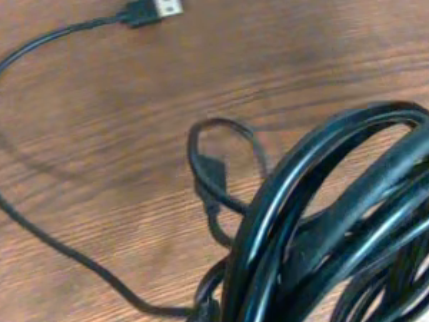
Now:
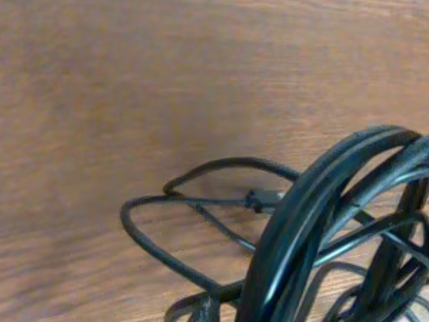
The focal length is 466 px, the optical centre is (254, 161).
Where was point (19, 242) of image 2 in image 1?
[44, 141]
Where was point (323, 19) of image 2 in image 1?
out of view
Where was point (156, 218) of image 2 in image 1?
[166, 107]
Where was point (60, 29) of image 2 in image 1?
out of view
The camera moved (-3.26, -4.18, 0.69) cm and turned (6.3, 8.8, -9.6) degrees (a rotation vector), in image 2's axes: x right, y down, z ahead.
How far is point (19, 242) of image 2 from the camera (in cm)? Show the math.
Same point in image 1: (44, 141)
Lens distortion: small
Without the rotation = (44, 141) rotated by (-6.3, -8.8, 9.6) degrees = (-46, 149)
Parallax in y = 149 − 242 = -93 px
Pixels from centre = 149 − 161 = -12 px
Depth = (focal length × move down − pixels from centre × move ahead) / parallax = (466 × (-4.18) − (-12) × 0.69) / (-93) = (-1947.88 − (-8.28)) / (-93) = -1939.6 / (-93) = 20.9 cm
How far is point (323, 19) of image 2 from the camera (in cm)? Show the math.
Same point in image 1: out of view, so can't triangulate
Depth by eye ≈ 33.6 cm
